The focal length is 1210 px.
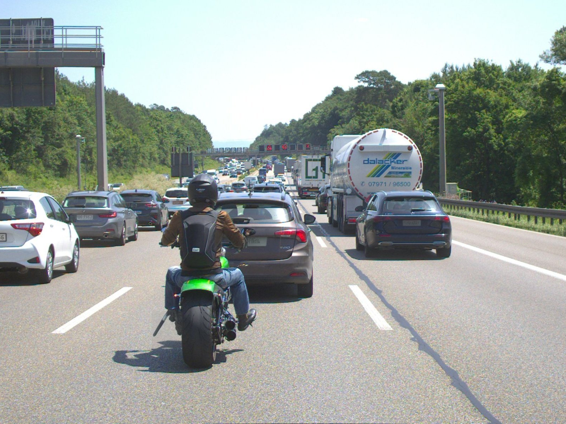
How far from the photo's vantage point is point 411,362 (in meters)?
10.9

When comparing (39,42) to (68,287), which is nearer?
(68,287)

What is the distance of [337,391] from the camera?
364 inches

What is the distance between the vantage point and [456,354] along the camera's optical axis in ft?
37.4

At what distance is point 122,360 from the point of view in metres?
11.0

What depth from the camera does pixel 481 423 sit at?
8045 mm

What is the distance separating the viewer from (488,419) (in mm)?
8207

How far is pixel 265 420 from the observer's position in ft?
26.5

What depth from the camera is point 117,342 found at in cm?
1207

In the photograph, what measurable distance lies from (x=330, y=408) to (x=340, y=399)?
1.16 feet

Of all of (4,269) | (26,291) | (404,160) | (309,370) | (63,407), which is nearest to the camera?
(63,407)

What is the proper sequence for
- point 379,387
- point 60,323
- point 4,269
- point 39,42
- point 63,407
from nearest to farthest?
point 63,407
point 379,387
point 60,323
point 4,269
point 39,42

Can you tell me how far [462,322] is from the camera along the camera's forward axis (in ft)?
46.3

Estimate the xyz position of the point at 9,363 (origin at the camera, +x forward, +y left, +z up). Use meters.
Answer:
(10.73, 2.41, -1.33)

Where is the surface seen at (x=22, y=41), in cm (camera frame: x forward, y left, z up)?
(5527, 1183, 770)

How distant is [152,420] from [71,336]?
188 inches

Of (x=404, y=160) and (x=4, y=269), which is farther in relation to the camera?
(x=404, y=160)

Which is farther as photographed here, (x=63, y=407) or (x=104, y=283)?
(x=104, y=283)

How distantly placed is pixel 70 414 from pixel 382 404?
7.22ft

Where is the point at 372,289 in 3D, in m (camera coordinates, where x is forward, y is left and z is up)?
(18.57, -1.37, -1.18)

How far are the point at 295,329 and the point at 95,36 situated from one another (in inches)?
1715

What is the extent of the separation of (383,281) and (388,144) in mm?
17782

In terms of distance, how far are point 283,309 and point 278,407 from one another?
688 centimetres
